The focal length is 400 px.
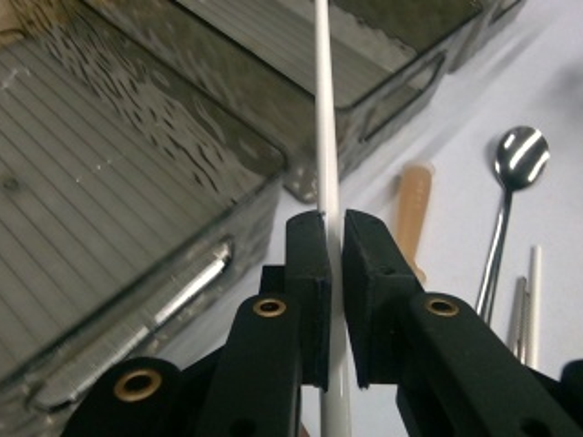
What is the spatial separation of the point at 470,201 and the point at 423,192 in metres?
0.044

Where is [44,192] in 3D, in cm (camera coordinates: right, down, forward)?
(-13.7, -1.5, 21.9)

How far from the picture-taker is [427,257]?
0.763 ft

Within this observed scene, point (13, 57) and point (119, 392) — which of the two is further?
point (13, 57)

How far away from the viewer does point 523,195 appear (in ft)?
0.887

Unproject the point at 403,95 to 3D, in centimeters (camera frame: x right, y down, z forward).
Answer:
(6.7, -7.4, 23.6)

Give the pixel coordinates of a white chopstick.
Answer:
(323, 110)

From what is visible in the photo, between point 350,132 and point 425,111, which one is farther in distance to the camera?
point 425,111

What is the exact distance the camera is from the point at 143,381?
0.182ft

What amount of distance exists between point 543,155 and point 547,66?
5.79 inches

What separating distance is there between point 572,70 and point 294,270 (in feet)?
1.357

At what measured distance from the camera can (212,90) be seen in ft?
0.748

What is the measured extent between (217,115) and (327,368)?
0.129 m

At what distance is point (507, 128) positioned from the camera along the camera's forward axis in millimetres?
308

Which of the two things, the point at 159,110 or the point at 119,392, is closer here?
the point at 119,392

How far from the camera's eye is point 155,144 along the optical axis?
24.3 centimetres

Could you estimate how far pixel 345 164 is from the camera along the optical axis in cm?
23.2

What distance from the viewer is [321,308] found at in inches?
2.98
